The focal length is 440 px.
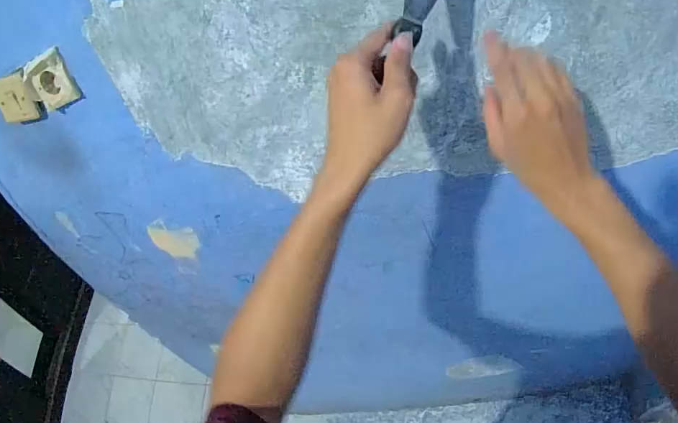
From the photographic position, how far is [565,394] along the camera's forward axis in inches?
53.09

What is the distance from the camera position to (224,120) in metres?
0.548

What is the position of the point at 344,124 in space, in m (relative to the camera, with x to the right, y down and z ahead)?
(0.004, -0.066, 0.334)

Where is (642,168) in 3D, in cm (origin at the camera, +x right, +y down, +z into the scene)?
(44.6, -6.3, 54.3)

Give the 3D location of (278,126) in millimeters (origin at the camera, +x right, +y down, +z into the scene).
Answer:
(-78, -106, 552)

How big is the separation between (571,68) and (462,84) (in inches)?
5.17

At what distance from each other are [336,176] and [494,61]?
16.2 centimetres

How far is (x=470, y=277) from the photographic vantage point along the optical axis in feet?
2.565

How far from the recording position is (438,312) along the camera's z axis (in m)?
0.889

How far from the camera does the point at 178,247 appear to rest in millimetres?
785

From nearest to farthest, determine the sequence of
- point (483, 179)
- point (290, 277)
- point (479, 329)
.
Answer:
point (290, 277) → point (483, 179) → point (479, 329)

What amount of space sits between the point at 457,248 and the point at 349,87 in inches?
18.07

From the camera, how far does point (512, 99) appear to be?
325 mm

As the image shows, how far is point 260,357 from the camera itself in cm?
35.5

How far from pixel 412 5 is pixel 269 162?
320 mm

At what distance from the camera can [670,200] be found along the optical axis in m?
0.562

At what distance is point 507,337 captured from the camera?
3.239 feet

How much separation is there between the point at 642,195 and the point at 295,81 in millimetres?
537

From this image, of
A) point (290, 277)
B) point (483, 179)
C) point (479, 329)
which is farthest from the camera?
point (479, 329)

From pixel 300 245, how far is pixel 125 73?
0.354 m

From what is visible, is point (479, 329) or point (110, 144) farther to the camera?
point (479, 329)
